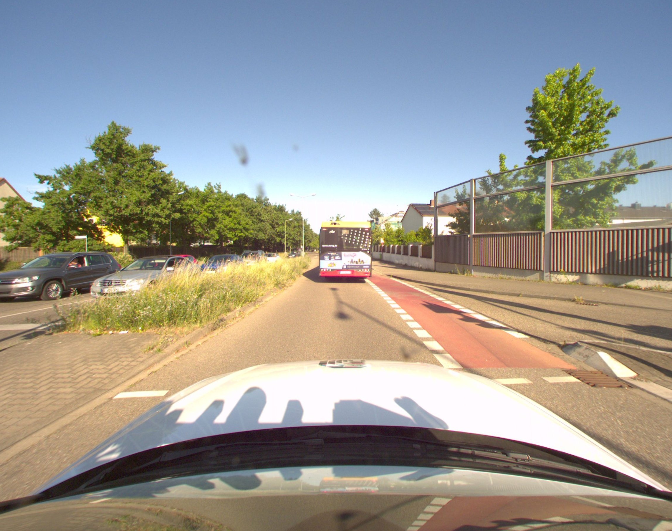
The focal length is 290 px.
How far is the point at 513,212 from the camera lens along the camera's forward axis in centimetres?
1403

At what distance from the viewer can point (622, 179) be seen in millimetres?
11992

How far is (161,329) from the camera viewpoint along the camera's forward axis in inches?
211

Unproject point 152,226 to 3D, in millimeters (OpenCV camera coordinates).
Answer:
(-18214, -3809, 28364)

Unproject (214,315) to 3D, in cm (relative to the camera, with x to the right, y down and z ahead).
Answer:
(-257, 103, 611)

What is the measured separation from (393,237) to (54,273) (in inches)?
1190

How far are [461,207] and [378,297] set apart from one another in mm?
10472

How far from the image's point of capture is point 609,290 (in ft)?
33.3

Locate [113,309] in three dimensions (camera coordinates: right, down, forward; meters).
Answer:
(-4.11, 0.80, 5.36)

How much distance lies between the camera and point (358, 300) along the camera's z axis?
9.31 metres

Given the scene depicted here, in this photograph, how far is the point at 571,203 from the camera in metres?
14.1

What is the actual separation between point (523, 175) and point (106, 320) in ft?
53.9

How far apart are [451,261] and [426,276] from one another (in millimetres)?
2679

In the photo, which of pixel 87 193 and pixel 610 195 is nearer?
pixel 610 195

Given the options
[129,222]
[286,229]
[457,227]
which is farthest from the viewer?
[286,229]

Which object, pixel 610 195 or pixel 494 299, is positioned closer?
pixel 494 299

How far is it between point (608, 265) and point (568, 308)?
5386 millimetres

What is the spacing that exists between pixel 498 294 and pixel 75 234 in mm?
34851

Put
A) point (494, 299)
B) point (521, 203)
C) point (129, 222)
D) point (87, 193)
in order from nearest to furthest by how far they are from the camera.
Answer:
point (494, 299) → point (521, 203) → point (87, 193) → point (129, 222)

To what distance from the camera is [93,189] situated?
2527 centimetres

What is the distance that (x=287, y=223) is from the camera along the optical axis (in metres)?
72.8

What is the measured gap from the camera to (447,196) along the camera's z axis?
18.6 m

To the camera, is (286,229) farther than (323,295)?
Yes
